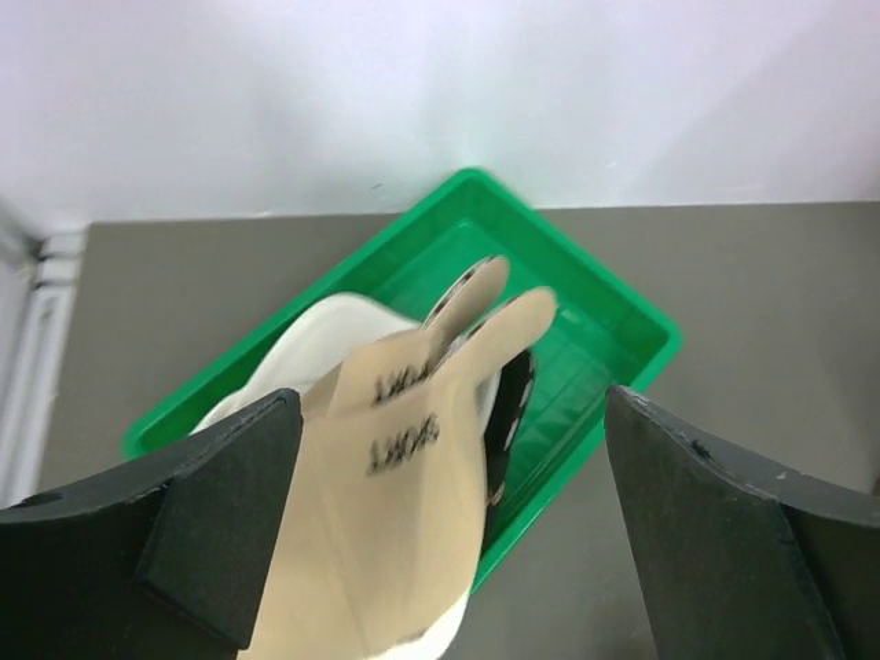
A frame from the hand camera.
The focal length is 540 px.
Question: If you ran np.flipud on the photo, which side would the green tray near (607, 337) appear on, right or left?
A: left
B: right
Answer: B

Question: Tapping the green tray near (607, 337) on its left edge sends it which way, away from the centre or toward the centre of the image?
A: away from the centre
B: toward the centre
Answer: A

